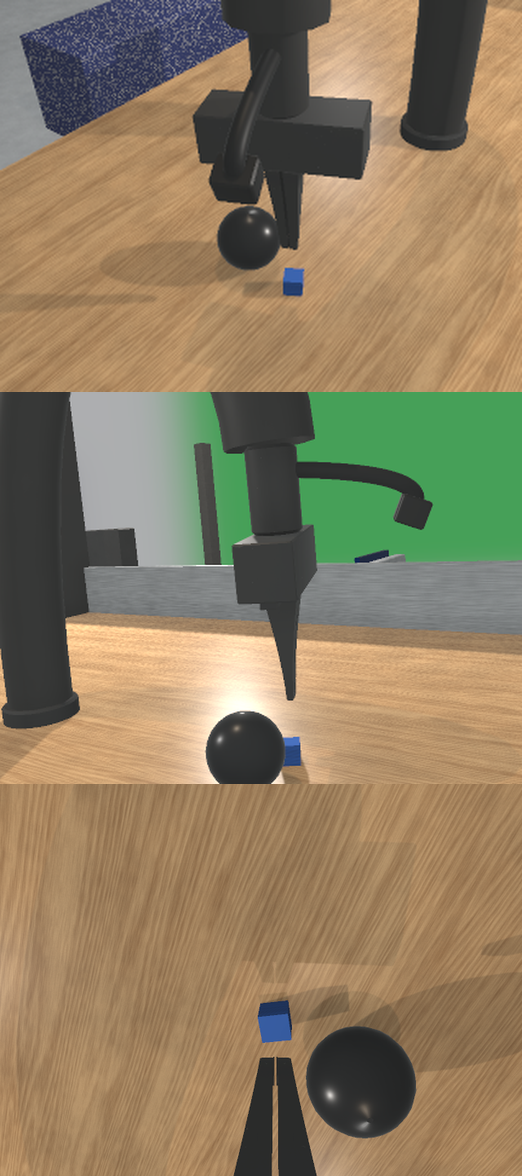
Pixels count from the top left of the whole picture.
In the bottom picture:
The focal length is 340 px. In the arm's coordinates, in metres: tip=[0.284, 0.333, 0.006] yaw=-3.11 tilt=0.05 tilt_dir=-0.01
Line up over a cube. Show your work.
Cube: pixel (275, 1021)
Going straight down, the gripper lands at: (278, 1021)
Gap right in the image ≈ -0.002 m
Gap up in the image ≈ -0.001 m
Image right, in the arm's axes = (cos(yaw), sin(yaw)) = (cos(-3.11), sin(-3.11)) = (-1.000, -0.032)
Image up, in the arm's axes = (-sin(yaw), cos(yaw)) = (0.032, -1.000)
Move = gap right × image right + gap up × image up = -0.002 × (-1.000, -0.032) + (-0.001) × (0.032, -1.000) = (0.002, 0.001) m
New position = tip + move = (0.284, 0.333) + (0.002, 0.001) = (0.286, 0.334) m
Distance to move = √(0.002² + 0.001²) = 0.002 m
Already lined up (within 0.02 m)? 0.002 < 0.02, so yes
